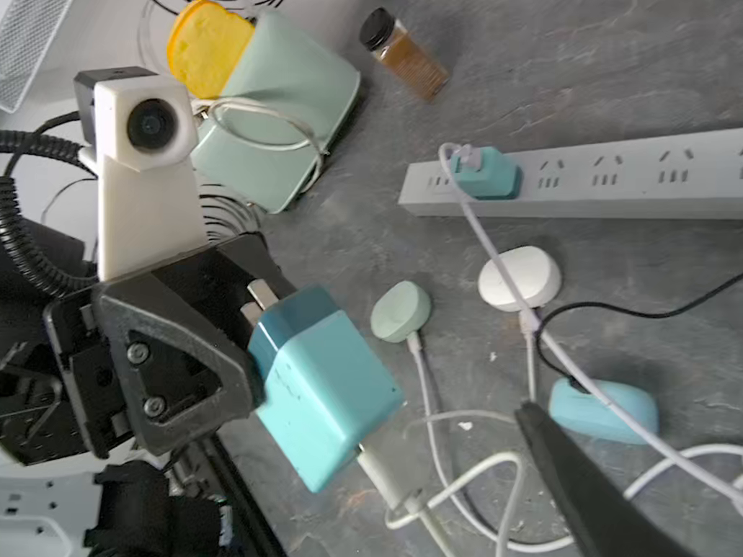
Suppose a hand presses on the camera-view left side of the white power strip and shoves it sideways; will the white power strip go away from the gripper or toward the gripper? away from the gripper
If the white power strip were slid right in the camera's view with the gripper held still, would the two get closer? no
